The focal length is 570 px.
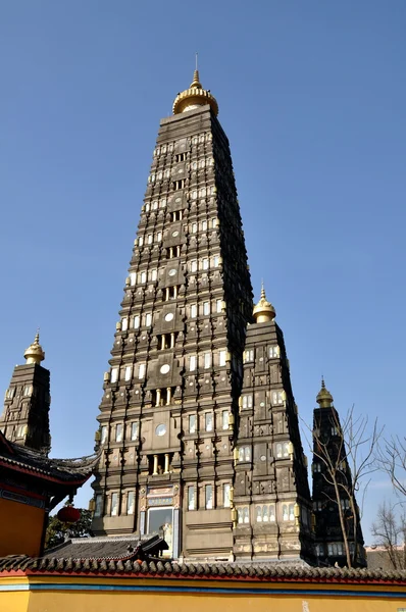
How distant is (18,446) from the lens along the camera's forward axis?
23.3 meters

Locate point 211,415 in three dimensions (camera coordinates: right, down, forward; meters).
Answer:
(0.66, 8.31, 43.03)

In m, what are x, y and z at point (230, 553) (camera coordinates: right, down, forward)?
(1.77, 16.18, 37.16)

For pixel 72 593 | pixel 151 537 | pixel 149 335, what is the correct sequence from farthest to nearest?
pixel 149 335 → pixel 151 537 → pixel 72 593

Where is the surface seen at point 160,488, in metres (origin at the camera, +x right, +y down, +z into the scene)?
(-3.09, 13.29, 41.47)

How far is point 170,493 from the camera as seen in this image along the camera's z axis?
40938 mm

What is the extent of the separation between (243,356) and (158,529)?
14128 mm

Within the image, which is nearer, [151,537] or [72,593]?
[72,593]

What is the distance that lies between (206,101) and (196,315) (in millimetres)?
31129

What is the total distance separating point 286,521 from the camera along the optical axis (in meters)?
35.9

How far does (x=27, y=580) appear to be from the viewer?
1484cm

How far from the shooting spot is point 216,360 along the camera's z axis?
4550 cm

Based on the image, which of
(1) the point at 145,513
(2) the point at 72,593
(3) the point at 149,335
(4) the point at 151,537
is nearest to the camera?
(2) the point at 72,593

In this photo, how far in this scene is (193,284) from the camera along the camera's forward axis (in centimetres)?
5038

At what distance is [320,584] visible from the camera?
1680cm

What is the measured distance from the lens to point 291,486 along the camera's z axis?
3681cm

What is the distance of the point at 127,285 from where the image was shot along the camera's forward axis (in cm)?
5350

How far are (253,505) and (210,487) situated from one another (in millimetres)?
4073

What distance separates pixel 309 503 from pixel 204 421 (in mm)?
9511

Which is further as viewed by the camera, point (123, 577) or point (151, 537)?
point (151, 537)

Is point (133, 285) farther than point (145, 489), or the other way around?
point (133, 285)

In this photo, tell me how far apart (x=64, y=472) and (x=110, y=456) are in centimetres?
2381

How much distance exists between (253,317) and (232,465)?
14783 mm
